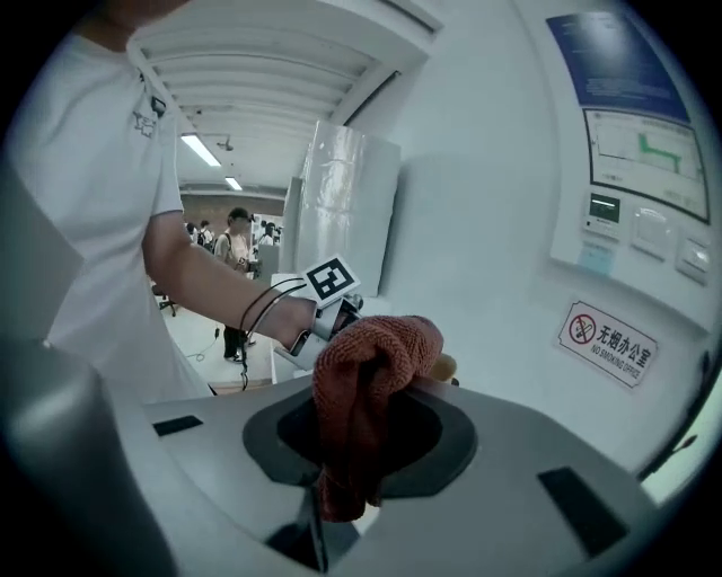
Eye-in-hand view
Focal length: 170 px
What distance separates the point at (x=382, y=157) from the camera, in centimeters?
Maybe 58.3 cm.
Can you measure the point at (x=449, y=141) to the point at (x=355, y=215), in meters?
Just about 0.462 m.
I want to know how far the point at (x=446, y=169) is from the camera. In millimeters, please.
Somewhere near 505 mm.
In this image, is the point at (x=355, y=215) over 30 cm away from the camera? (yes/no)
Yes.
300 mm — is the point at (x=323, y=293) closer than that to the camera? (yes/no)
Yes.
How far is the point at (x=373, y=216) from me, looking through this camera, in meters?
The camera is 0.655 m from the point at (x=373, y=216).
